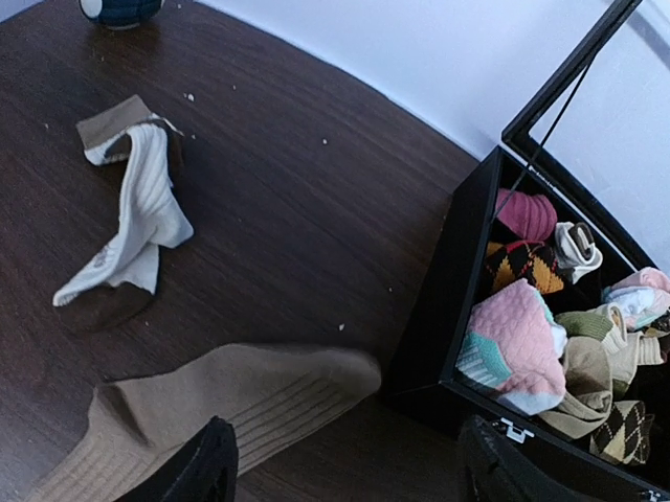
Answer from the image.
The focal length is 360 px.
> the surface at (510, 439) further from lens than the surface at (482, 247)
nope
